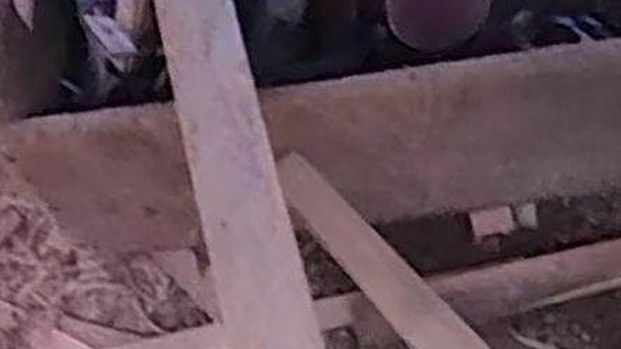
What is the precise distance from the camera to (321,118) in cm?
67.7

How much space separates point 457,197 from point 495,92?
0.510 feet

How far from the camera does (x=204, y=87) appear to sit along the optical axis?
2.063 feet

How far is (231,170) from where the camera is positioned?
60.7 centimetres

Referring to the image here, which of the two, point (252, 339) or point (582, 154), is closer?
point (252, 339)

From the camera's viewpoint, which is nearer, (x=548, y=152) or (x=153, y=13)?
(x=153, y=13)

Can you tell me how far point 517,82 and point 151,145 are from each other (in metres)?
0.276

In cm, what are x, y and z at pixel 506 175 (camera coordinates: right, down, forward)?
(16.3, 0.1, 76.0)

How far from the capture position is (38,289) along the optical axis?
2.840 feet

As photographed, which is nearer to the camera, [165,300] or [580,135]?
[580,135]

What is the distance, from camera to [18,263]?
88.0cm

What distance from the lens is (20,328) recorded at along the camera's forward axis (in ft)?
2.741

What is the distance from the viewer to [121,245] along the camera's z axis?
807mm

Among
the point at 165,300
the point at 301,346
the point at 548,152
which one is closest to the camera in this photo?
the point at 301,346

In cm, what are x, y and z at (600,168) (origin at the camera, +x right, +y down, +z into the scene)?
(24.1, -0.5, 75.5)

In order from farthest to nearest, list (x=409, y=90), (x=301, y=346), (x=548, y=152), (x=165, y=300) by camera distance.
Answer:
(x=165, y=300) > (x=548, y=152) > (x=409, y=90) > (x=301, y=346)

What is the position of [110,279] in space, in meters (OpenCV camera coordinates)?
(-0.185, 0.097, 0.860)

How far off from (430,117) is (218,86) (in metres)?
0.157

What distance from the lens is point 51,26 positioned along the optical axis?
768 millimetres

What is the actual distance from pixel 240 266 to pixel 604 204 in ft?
1.337

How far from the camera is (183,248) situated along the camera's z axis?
84.1 cm

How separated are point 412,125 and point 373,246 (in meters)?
0.098

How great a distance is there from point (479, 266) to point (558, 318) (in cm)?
8.1
